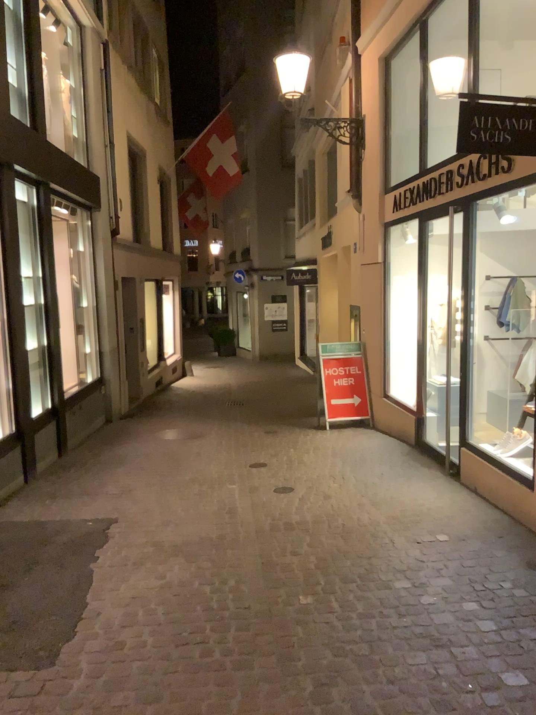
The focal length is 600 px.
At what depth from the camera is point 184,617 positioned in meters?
3.10

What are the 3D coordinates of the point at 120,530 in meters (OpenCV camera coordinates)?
(-1.07, 1.32, 4.34)

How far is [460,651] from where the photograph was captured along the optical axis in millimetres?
2723

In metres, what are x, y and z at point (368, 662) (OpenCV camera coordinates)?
(0.45, 1.40, 2.67)

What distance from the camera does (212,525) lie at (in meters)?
4.44

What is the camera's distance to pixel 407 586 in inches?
132

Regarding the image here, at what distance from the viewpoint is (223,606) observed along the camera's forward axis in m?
3.21

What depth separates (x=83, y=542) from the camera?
4160 mm

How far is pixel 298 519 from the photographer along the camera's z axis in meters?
4.53

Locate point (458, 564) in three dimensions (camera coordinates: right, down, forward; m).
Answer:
(1.16, 1.30, 3.62)

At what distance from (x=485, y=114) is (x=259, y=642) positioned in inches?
124

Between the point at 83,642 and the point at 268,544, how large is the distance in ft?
4.86

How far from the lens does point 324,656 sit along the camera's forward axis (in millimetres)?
2729

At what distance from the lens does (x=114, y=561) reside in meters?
3.81
